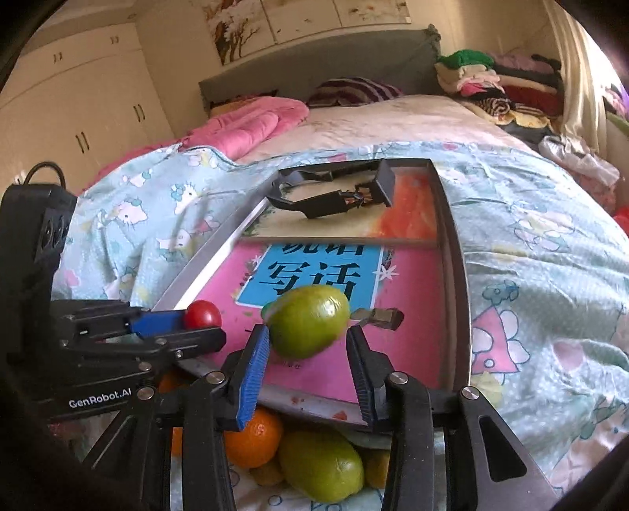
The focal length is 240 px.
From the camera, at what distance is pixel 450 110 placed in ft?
2.278

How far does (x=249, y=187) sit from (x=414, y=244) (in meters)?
0.312

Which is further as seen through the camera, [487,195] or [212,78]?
[212,78]

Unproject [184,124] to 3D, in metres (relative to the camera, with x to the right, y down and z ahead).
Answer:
(-1.443, -1.656, 2.135)

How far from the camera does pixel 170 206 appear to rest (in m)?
0.419

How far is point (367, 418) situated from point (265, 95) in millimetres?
2247

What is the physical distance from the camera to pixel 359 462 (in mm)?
89

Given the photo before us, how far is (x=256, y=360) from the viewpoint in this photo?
95 mm

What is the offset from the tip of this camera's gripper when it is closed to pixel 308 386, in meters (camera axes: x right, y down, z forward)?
(-0.002, 0.033, 0.002)

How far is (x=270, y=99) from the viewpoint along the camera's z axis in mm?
1202

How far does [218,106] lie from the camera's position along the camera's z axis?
1761mm

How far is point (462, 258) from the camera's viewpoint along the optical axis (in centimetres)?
13.1

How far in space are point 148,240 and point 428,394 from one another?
377 millimetres

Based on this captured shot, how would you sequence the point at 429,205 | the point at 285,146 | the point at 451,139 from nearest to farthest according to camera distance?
the point at 429,205 < the point at 451,139 < the point at 285,146

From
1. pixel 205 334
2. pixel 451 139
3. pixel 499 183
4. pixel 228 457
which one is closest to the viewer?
pixel 228 457

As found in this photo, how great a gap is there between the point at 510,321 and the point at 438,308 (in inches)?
2.26

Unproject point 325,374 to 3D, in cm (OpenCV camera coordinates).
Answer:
(0.9, 6.2, 13.4)

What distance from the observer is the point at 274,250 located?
239 mm

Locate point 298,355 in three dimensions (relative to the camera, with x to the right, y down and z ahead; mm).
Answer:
(-6, 47, 126)

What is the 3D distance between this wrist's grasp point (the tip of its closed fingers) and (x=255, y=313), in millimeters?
70

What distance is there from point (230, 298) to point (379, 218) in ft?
0.508

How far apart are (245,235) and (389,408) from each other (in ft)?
0.772

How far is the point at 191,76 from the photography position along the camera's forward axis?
1714mm

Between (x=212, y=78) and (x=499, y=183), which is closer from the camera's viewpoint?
(x=499, y=183)

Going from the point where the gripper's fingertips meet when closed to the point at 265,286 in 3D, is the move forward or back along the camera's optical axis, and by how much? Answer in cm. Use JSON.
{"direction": "forward", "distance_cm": 7.6}

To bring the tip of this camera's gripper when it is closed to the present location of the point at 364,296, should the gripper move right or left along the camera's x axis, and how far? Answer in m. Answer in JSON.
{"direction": "right", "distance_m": 0.038}

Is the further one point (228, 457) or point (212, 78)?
point (212, 78)
